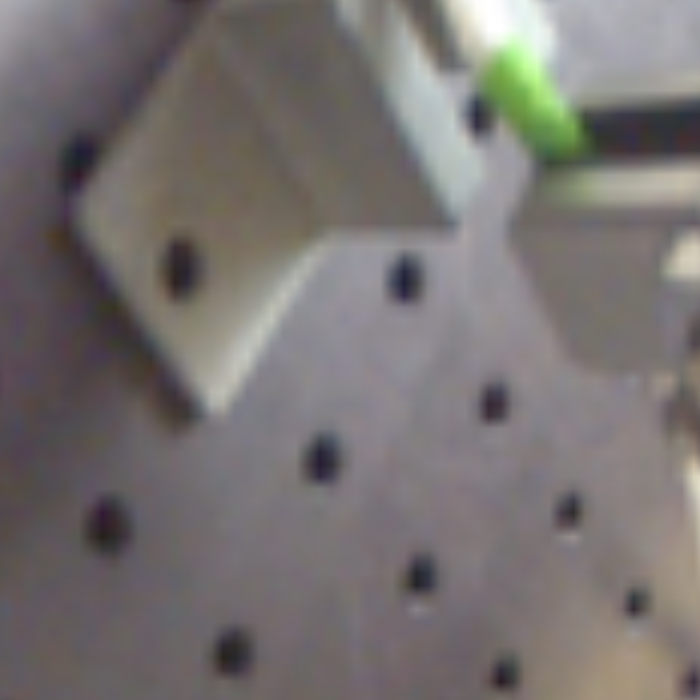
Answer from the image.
The 3D distance between pixel (x=525, y=464) and pixel (x=6, y=392) comes to 3.6 inches.
Of pixel (x=476, y=537) and the fixture at (x=271, y=175), the one nearer the lens is the fixture at (x=271, y=175).
The estimated depth of pixel (x=597, y=597) from the camera is 8.7 inches.
In this photo, of pixel (x=6, y=392) and pixel (x=525, y=464), the one closer to the camera is pixel (x=6, y=392).
From the viewpoint of this photo, pixel (x=633, y=464) is 8.8 inches away.
Measured in 3D, the distance from the fixture at (x=271, y=175) to pixel (x=199, y=162) is 0.4 inches.
